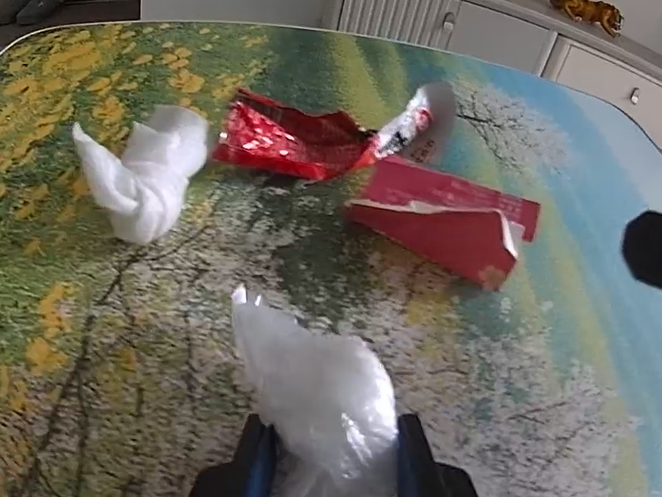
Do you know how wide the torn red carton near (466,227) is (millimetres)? 35 mm
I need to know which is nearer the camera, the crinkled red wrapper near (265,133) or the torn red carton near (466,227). The torn red carton
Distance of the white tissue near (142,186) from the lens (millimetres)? 148 mm
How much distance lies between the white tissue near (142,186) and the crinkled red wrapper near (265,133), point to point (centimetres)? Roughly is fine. 7 cm
